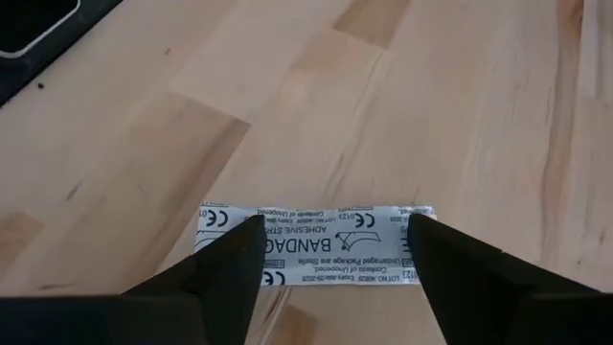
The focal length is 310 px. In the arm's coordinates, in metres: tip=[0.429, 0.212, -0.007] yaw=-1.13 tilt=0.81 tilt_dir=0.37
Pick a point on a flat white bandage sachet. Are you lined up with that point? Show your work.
Flat white bandage sachet: at (316, 246)
Going straight down, the gripper lands at: (343, 225)
Error right in the image ~ -0.010 m
Error up in the image ~ -0.009 m
Image right, in the arm's axes = (cos(yaw), sin(yaw)) = (cos(-1.13), sin(-1.13)) = (0.427, -0.904)
Image up, in the arm's axes = (-sin(yaw), cos(yaw)) = (0.904, 0.427)
Move = error right * image right + error up * image up = -0.010 * (0.427, -0.904) + (-0.009) * (0.904, 0.427) = (-0.012, 0.005) m
Target = tip + move = (0.429, 0.212) + (-0.012, 0.005) = (0.417, 0.217) m
Length of the move = sqrt((-0.012)**2 + 0.005**2) = 0.013 m
Lined up (within 0.02 m)? 0.013 < 0.02, so yes
